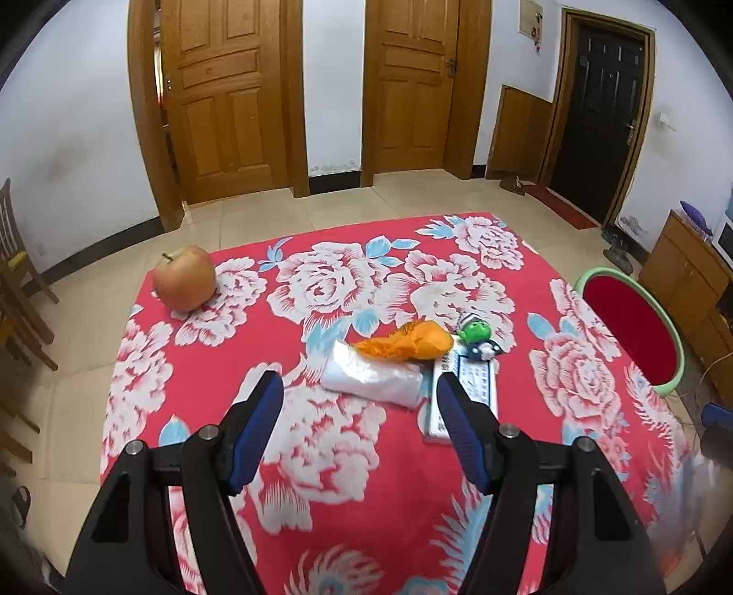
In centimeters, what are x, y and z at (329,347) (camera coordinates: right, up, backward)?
(-2.9, -3.7, -23.5)

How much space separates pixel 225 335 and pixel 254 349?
0.038m

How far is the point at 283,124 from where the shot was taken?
146.4 cm

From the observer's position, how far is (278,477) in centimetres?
15.6

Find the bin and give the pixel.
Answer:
(630,327)

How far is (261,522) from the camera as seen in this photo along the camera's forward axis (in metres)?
0.131

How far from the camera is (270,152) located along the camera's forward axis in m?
1.587

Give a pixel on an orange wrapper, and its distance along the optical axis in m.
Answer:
(403, 344), 0.191 m

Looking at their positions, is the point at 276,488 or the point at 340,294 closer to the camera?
the point at 276,488

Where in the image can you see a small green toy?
(477, 337)

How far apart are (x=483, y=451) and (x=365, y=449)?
0.126 meters

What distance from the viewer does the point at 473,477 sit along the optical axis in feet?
0.217

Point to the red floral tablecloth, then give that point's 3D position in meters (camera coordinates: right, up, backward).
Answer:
(220,366), at (-0.123, -0.055, -0.216)

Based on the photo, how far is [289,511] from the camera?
0.459 ft

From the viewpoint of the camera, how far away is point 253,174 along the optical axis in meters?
1.661

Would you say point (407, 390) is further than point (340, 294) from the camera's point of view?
No

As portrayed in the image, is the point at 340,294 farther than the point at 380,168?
No

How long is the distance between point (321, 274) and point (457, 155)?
2.216 m

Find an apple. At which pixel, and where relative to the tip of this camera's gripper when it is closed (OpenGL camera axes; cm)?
(184, 284), offset (-17.0, 5.3, -9.9)

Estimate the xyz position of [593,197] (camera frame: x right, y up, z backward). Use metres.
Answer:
(2.092, 0.968, -1.788)

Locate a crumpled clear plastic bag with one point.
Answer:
(371, 378)

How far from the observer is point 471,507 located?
141 millimetres

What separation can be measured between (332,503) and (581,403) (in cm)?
22.5
